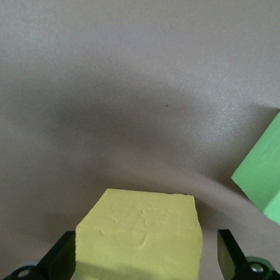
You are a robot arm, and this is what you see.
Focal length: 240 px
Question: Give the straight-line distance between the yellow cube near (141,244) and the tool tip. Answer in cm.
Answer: 5.3 centimeters

